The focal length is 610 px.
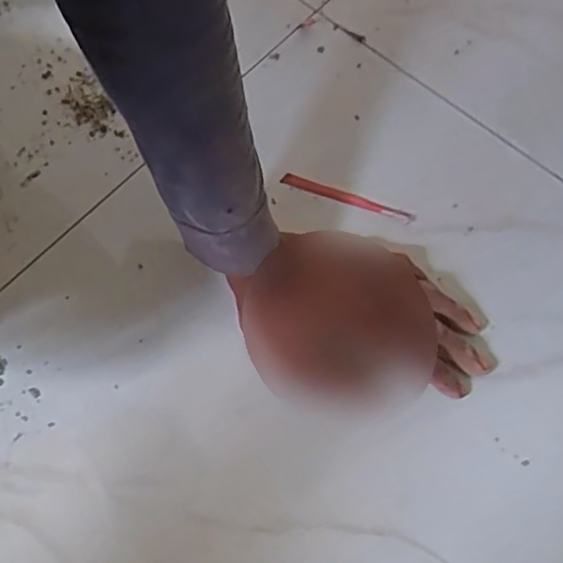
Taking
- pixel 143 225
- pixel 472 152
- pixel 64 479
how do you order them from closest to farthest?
pixel 64 479
pixel 143 225
pixel 472 152

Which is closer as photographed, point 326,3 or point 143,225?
point 143,225

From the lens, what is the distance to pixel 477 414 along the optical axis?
1.583 feet

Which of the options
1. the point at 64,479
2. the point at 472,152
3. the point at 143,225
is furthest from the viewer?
the point at 472,152

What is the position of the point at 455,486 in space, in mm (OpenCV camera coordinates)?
(123, 150, 463)

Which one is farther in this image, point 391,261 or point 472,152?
point 472,152

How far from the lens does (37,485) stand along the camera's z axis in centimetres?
41.3

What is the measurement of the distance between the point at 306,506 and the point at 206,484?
2.81 inches

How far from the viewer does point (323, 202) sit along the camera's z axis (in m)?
0.533

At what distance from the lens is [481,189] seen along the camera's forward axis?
0.559 m

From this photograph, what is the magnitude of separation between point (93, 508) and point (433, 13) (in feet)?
1.779

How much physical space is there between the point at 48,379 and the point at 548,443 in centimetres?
37.8

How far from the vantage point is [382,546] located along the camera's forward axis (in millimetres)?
436

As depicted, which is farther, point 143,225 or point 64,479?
point 143,225

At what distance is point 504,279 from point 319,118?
0.686 ft

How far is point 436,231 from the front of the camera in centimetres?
54.2

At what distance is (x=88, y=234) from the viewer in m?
0.494

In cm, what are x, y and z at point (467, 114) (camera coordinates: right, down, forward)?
(16.1, -14.8, 58.5)

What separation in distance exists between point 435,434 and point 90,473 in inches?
10.09

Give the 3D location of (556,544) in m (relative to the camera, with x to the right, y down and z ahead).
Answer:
(0.190, 0.187, 0.459)

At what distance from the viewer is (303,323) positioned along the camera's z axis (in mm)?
500

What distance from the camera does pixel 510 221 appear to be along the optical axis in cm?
55.6

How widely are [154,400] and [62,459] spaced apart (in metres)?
0.079
